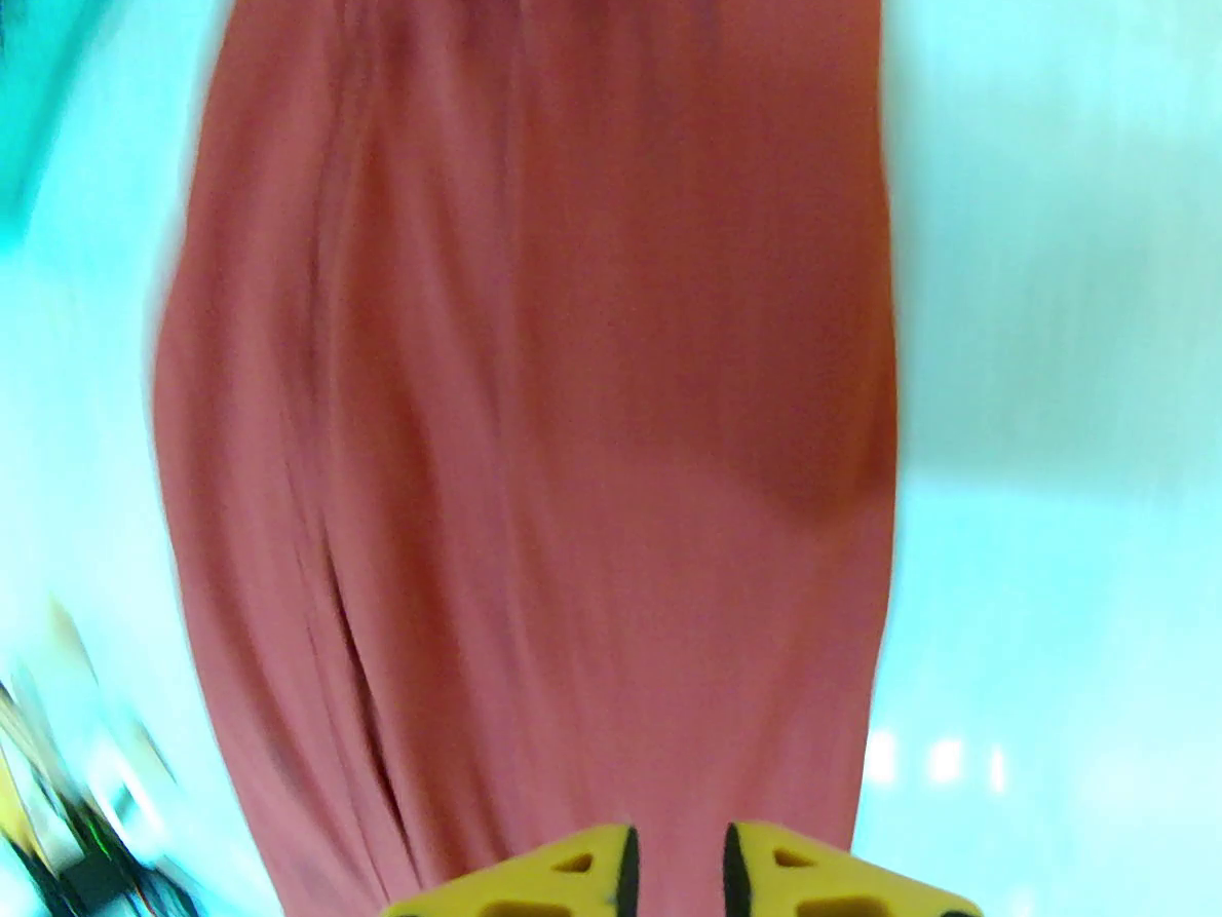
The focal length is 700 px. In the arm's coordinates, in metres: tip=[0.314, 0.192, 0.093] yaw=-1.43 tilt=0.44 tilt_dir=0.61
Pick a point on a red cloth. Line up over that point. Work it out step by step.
Red cloth: at (527, 356)
Going straight down, the gripper lands at: (738, 643)
Gap right in the picture ≈ -0.055 m
Gap up in the picture ≈ 0.073 m
Picture right, in the arm's axes = (cos(yaw), sin(yaw)) = (cos(-1.43), sin(-1.43)) = (0.140, -0.990)
Picture up, in the arm's axes = (-sin(yaw), cos(yaw)) = (0.990, 0.140)
Move = gap right · picture right + gap up · picture up = -0.055 · (0.140, -0.990) + 0.073 · (0.990, 0.140) = (0.065, 0.065) m
Goal = tip + move = (0.314, 0.192) + (0.065, 0.065) = (0.379, 0.257) m
Length of the move = √(0.065² + 0.065²) = 0.092 m
Already lined up (within 0.02 m)? 0.092 ≥ 0.02, so no
